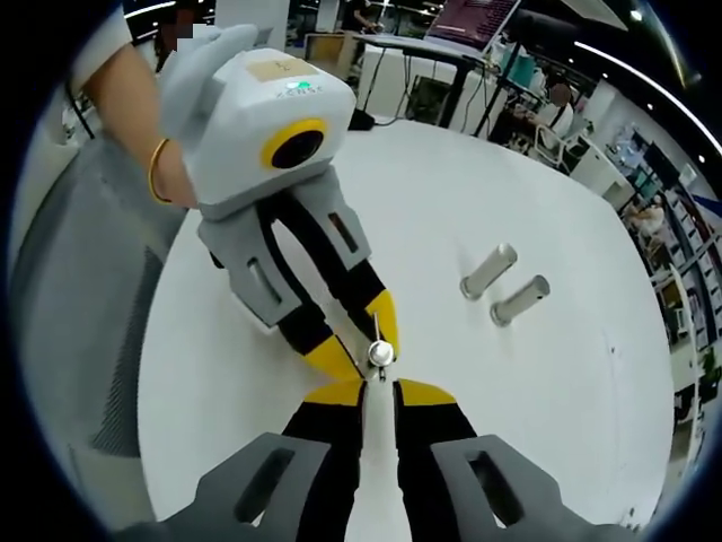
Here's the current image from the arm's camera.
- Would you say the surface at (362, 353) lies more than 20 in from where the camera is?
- no
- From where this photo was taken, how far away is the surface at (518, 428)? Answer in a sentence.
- From the lens, the surface at (518, 428) is about 15.4 cm away.
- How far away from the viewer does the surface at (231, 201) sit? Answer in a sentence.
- Along the camera's viewing axis, the surface at (231, 201) is 8.6 cm out.
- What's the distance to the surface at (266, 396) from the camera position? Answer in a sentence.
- The camera sees the surface at (266, 396) at a depth of 14.4 cm.
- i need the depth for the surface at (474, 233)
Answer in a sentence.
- The distance between the lens and the surface at (474, 233) is 26.2 cm.
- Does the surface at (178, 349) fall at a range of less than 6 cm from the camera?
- no
